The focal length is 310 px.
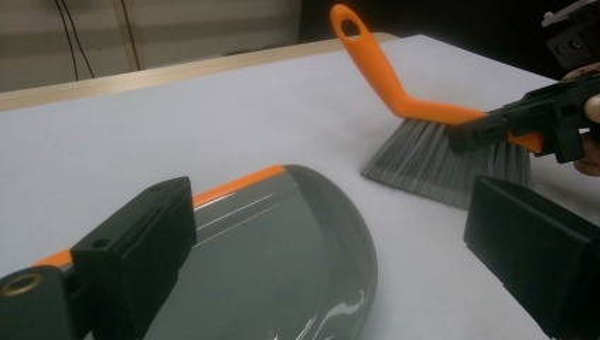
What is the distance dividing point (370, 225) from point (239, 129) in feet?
0.535

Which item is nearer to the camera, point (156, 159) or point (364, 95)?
point (156, 159)

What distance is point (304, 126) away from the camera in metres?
0.329

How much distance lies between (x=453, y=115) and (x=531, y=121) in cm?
5.2

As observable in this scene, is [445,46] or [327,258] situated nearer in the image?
[327,258]

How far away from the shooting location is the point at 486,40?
34.40 inches

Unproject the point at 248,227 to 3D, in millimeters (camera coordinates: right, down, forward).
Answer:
(-36, 39, 212)

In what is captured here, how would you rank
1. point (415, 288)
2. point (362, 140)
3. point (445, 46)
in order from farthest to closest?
1. point (445, 46)
2. point (362, 140)
3. point (415, 288)

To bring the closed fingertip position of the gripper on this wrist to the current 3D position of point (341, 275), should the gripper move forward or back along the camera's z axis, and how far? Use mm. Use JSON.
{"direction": "forward", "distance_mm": 79}

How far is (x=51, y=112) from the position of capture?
0.303 metres

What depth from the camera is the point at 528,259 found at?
0.070 meters

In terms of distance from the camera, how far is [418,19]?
1117mm

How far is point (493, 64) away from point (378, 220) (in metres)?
0.504

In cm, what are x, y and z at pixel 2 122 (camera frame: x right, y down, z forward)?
(-27.5, -4.4, 28.2)

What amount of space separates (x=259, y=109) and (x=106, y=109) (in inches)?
6.22

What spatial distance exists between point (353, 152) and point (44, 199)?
0.825 feet

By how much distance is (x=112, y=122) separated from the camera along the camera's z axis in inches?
11.80

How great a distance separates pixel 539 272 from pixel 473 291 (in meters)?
0.150

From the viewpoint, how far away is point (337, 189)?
215 mm

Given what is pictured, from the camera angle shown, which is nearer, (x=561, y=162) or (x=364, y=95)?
(x=561, y=162)

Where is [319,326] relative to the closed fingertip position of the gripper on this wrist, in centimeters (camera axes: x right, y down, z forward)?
(0.1, 7.8, 5.4)

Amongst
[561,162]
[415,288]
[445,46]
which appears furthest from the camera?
[445,46]

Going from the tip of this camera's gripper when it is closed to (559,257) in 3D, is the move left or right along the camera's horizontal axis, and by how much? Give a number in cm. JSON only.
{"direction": "right", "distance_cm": 4.4}

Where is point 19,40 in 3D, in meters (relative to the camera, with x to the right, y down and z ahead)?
(-0.937, -0.433, 1.018)

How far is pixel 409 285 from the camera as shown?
19.3 centimetres

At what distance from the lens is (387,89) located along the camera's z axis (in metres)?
0.257

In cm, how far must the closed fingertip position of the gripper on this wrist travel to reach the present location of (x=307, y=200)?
12.1
